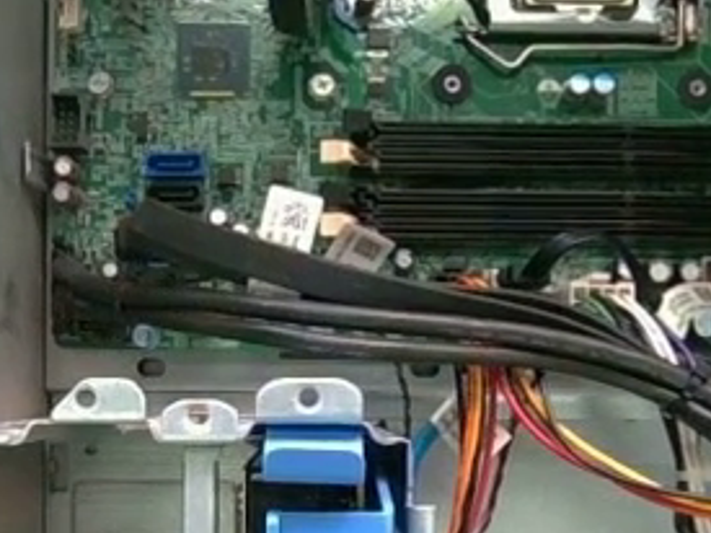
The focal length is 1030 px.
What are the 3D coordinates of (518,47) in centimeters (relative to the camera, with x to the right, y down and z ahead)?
(4.9, -6.5, 32.1)

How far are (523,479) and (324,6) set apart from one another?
0.156m

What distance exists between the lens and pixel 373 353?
0.236 metres

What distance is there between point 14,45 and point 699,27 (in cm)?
20.1

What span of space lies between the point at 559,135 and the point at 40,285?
0.525 feet

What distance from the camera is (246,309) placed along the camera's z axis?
24.1cm

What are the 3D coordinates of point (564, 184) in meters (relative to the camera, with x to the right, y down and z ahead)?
(0.062, -0.024, 0.312)

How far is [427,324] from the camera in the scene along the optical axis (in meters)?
0.238

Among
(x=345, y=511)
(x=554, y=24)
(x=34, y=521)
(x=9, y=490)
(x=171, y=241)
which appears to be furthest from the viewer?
(x=554, y=24)

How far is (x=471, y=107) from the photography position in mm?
318

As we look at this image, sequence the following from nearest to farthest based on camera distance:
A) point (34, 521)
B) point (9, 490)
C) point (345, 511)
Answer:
point (345, 511) < point (9, 490) < point (34, 521)

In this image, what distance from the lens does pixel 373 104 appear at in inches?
12.48

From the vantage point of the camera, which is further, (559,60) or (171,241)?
(559,60)

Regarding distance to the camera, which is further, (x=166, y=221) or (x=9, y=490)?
(x=9, y=490)

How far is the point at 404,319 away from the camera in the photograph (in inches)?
9.35

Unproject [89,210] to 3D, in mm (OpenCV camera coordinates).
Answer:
(-80, -16, 308)

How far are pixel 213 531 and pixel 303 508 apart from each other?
0.053 feet

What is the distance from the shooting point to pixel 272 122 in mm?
315

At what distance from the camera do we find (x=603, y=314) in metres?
0.280

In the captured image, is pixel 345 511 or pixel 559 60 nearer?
pixel 345 511

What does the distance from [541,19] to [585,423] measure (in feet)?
0.408

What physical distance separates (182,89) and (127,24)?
26 millimetres

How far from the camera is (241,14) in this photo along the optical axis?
319mm
